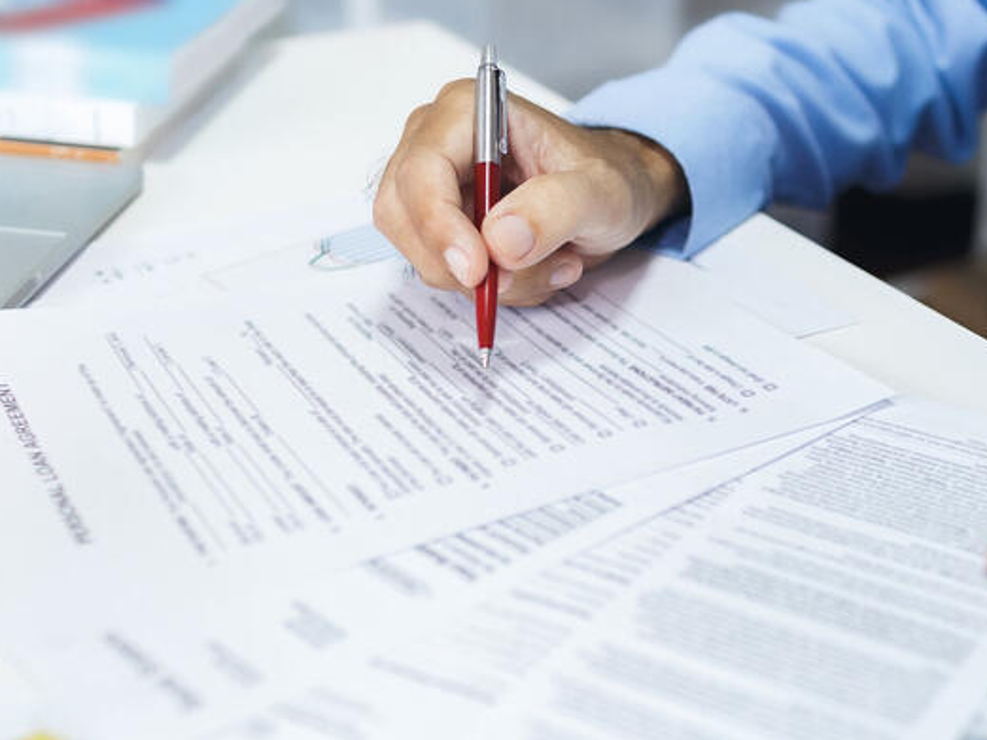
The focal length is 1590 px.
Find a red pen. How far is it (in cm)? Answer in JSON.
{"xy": [484, 180], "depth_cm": 52.0}
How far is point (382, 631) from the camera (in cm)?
38.0
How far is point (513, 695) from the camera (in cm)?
36.2
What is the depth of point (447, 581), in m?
0.397
